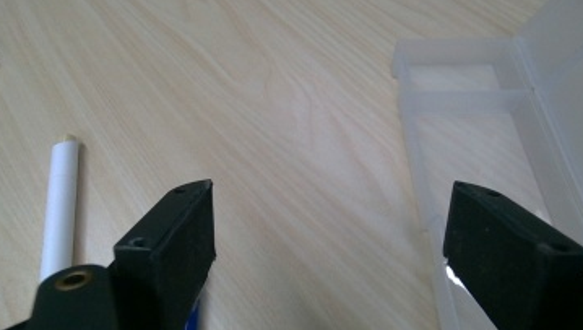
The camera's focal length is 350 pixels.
> Is the separation between the point at 185,173 and the camera under 33 cm? Write 1 for yes and 0 for no.
1
> Could you work out the distance between the point at 322,156 and the point at 10,194 (centimeters)?
17.4 cm
> Not the pixel distance, the real one: how far is the point at 137,288 from the point at 192,36 (centimeters)?
22.4 cm
